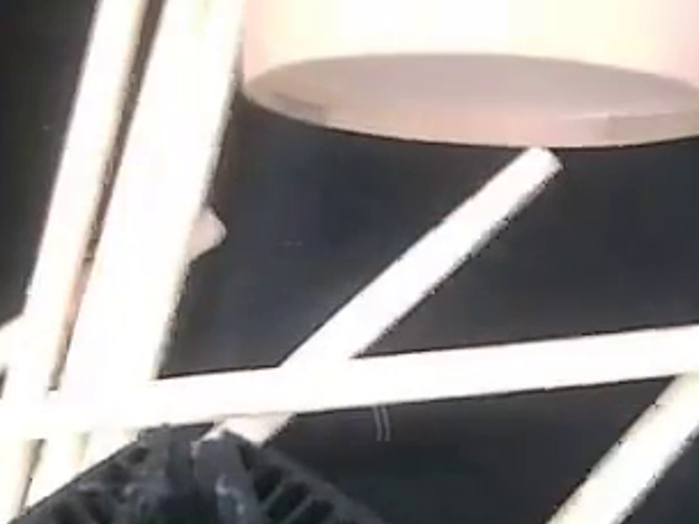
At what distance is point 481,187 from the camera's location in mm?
142

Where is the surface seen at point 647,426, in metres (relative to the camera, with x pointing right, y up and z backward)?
(0.039, -0.022, -0.139)

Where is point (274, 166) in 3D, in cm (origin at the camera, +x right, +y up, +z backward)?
(-1.0, 1.3, -14.2)

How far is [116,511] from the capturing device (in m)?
0.113

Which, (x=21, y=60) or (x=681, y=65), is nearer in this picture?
(x=681, y=65)

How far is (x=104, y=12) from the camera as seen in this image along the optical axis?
0.461 feet

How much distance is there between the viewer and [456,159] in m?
0.142

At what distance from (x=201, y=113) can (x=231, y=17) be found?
1.4 centimetres

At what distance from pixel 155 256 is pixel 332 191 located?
2.5cm

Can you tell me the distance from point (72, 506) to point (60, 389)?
28 mm

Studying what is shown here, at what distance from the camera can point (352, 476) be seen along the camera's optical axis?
0.449 feet

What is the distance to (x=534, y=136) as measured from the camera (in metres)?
0.139

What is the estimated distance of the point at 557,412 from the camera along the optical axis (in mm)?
140

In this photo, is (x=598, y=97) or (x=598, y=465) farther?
(x=598, y=465)

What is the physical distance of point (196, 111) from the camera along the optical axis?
0.139 m

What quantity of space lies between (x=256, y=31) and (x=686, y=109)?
0.046 meters

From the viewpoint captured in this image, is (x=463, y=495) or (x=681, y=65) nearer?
(x=681, y=65)

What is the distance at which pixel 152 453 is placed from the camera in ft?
0.411

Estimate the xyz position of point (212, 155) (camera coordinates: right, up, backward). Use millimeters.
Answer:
(-18, 14, -140)

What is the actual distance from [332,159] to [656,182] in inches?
1.69
